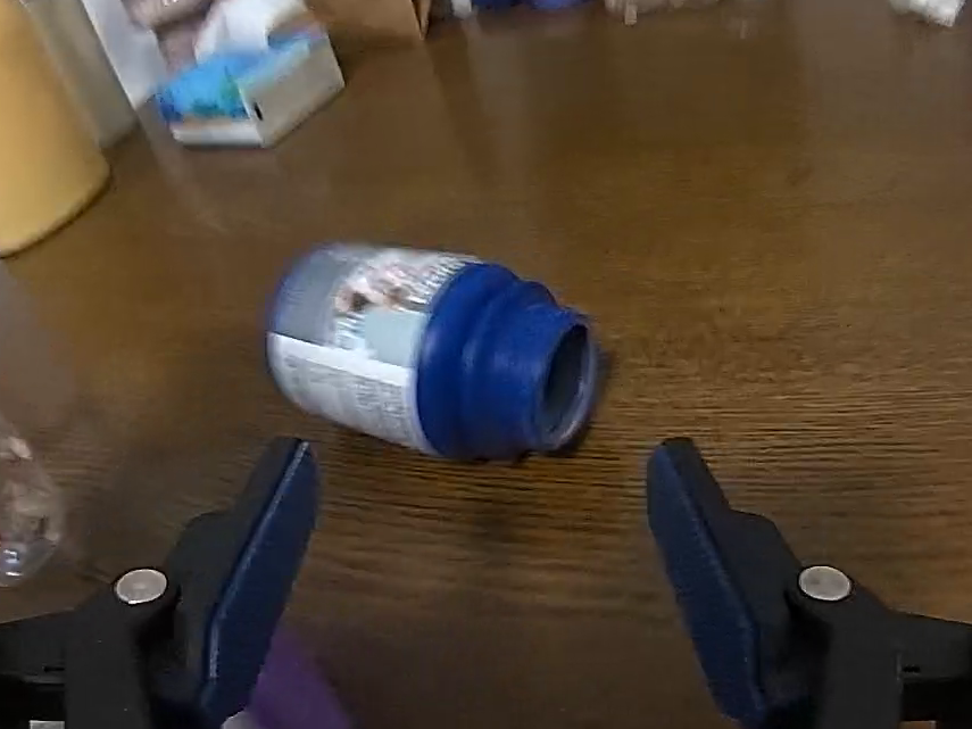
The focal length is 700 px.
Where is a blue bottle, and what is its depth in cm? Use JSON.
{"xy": [432, 353], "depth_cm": 19.0}
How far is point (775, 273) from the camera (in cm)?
25.4
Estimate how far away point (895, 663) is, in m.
0.057
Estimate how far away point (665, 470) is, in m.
0.104
